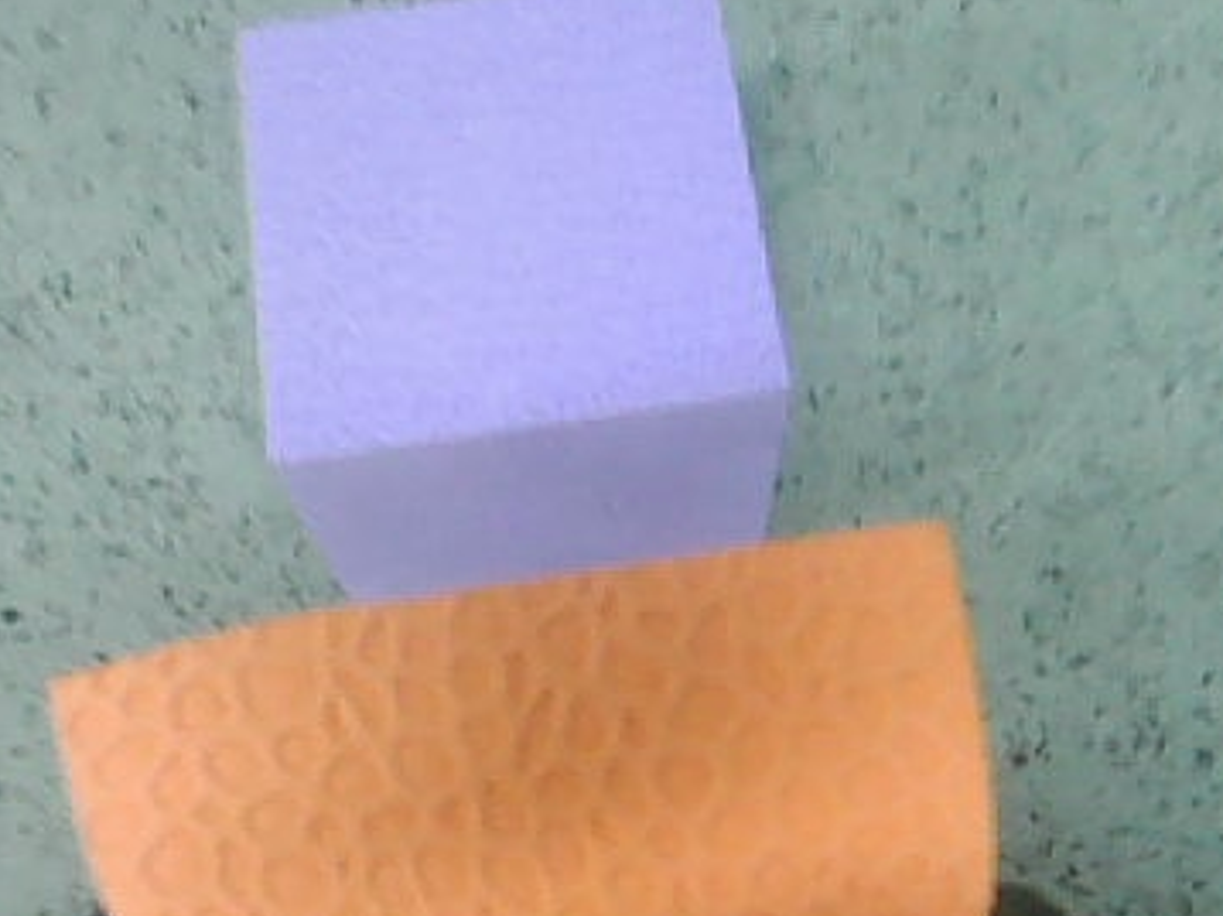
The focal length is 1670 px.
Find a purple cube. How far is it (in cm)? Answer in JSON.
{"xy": [531, 377], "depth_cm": 19.4}
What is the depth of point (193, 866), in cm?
10.1
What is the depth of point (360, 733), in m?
0.102
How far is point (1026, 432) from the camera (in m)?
0.253
